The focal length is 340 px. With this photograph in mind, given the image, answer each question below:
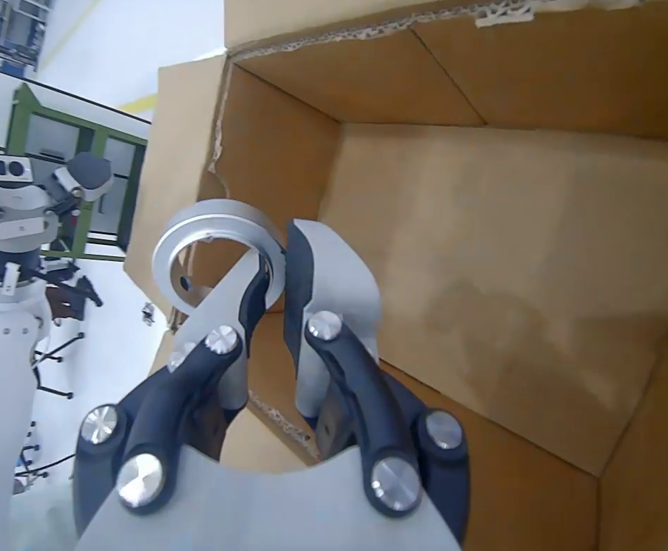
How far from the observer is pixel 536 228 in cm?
26.0

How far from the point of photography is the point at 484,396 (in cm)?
28.3

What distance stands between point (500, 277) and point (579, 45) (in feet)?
0.558

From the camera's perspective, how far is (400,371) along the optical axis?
32.1cm

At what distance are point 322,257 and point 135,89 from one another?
279.2cm

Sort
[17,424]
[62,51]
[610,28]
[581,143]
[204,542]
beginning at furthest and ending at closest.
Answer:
[62,51], [17,424], [581,143], [610,28], [204,542]

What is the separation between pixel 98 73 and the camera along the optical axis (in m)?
2.592

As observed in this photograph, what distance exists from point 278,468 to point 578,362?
212mm

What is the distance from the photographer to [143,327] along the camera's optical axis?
187.2 centimetres

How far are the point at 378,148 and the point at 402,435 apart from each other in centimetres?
30.7

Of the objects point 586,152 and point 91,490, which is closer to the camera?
point 91,490

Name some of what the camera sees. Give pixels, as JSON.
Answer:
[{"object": "ring", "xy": [208, 217]}]

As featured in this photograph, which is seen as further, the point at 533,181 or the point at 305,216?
the point at 305,216

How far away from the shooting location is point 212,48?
1.621 metres

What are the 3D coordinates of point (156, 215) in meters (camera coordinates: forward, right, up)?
(0.294, -0.170, 0.056)

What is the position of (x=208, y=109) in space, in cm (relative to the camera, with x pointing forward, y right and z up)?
(24.7, -10.1, 13.3)

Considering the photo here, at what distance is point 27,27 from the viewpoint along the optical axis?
11.718 feet

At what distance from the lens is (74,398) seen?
248.3cm
